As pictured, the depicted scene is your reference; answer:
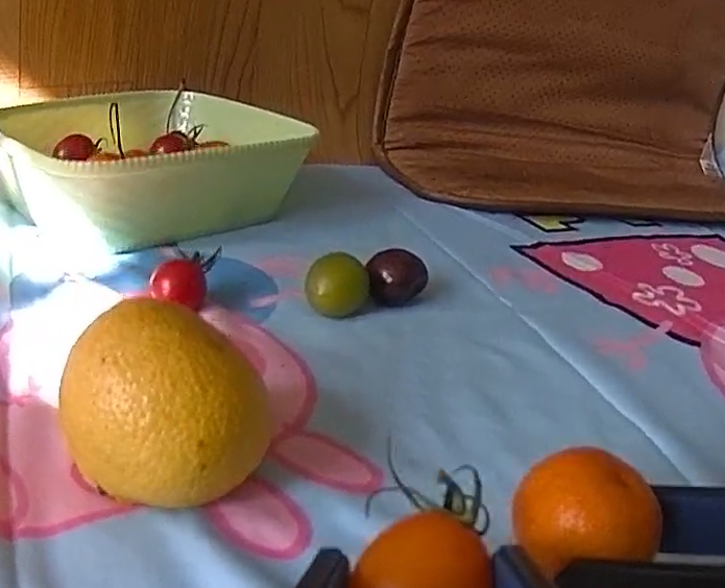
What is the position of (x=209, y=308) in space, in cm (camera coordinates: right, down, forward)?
(-6.9, 0.6, 34.4)

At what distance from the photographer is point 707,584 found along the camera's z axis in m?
0.117

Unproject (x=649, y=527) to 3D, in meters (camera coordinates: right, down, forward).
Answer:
(0.066, 0.053, 0.166)

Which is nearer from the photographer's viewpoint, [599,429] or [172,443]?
[172,443]

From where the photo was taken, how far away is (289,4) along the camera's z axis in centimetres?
56.8

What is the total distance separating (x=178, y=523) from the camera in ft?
0.738

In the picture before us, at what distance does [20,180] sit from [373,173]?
27.2 cm

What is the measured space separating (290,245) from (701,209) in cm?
35.0

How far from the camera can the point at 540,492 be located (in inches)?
6.87

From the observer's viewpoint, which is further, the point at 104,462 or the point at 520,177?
the point at 520,177

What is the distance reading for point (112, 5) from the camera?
0.517 metres

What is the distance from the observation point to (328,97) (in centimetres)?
61.7

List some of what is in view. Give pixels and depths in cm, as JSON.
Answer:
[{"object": "yellow citrus", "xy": [163, 401], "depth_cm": 20.3}, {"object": "leaning brown cushion", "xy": [558, 54], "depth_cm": 64.8}, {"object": "green bowl", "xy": [146, 181], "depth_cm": 37.2}]

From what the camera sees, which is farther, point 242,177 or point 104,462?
point 242,177

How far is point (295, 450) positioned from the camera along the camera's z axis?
0.868 ft

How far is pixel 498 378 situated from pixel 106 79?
0.387 metres

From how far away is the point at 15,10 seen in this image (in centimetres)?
48.9

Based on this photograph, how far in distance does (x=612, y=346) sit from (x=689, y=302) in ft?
0.316
